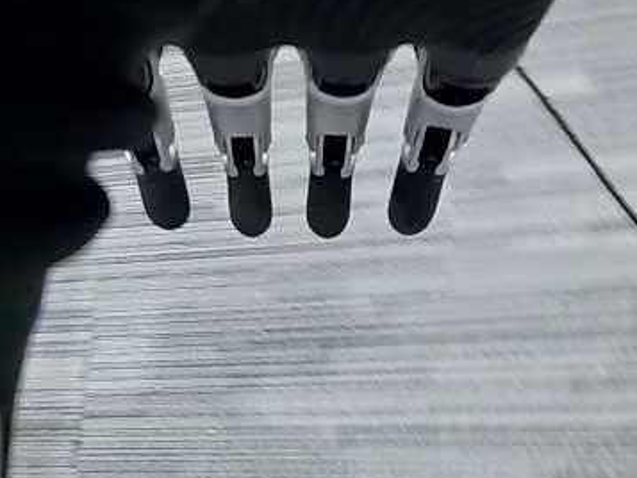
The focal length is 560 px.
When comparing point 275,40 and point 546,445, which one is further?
point 546,445

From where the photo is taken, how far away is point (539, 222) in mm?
582

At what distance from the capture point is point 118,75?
0.061 m

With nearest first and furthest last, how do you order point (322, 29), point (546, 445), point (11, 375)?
point (11, 375)
point (322, 29)
point (546, 445)

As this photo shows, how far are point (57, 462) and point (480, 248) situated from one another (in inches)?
19.57

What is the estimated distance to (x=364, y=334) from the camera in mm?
562

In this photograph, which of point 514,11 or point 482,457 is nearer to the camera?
point 514,11

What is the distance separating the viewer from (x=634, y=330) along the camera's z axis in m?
0.534

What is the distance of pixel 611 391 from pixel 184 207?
0.481 m

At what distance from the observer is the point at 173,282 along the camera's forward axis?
0.618 m

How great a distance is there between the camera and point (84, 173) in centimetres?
6.2

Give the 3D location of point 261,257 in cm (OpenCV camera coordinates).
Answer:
(-6.2, 2.1, 61.1)

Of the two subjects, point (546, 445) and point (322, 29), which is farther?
point (546, 445)

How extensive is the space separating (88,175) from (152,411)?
557 millimetres

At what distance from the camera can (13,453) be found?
1.885 ft

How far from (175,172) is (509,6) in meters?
0.110

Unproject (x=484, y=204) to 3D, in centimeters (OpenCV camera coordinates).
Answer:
(16.7, -3.3, 59.6)

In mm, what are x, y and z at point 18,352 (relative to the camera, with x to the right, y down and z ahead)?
(-35, 13, 63)

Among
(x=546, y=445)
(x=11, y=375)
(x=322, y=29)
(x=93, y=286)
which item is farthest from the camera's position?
(x=93, y=286)

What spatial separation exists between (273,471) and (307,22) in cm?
51.4

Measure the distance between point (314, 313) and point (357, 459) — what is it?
15.3 centimetres

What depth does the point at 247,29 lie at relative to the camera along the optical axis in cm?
8.3

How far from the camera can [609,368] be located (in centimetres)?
52.6
